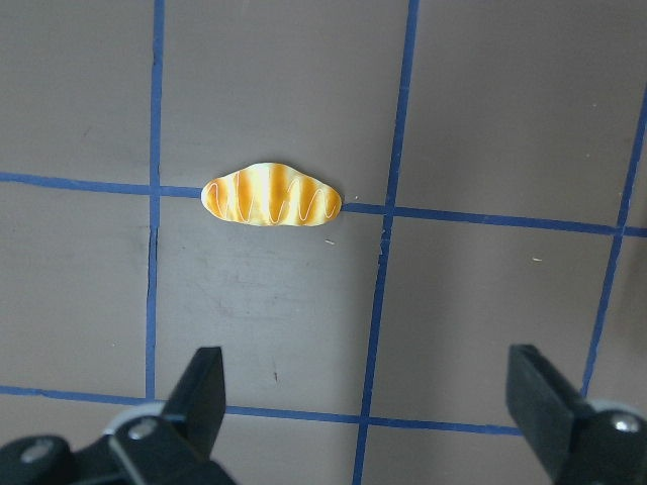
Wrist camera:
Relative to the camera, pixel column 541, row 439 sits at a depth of 4.7in.
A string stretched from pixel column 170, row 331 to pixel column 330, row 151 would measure 10.2in.
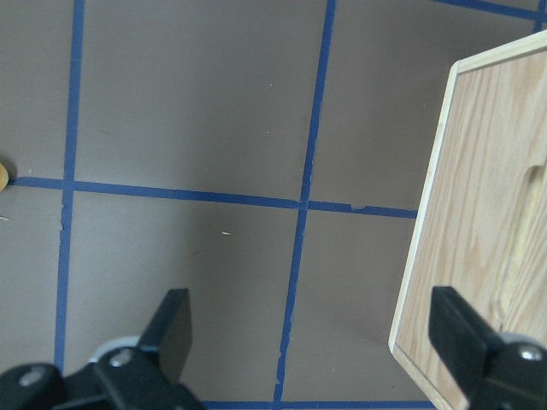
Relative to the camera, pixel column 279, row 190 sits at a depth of 16.9in.
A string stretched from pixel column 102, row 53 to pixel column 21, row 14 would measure 3.0in.
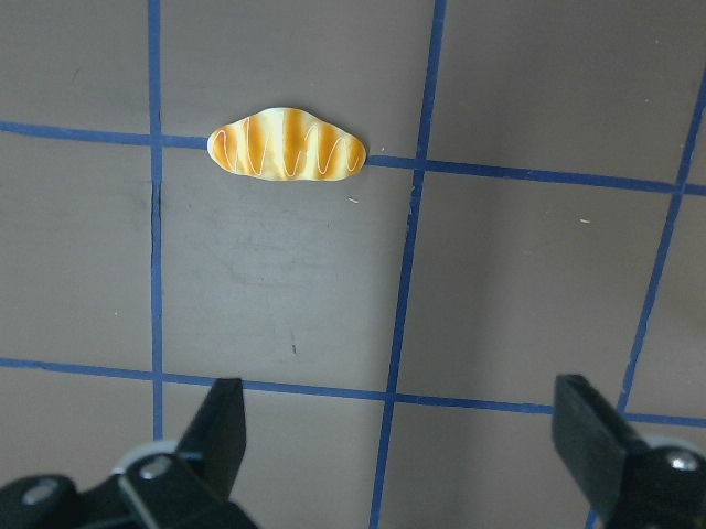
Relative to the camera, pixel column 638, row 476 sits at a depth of 3.8in.
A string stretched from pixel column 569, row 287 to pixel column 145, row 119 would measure 16.8in.
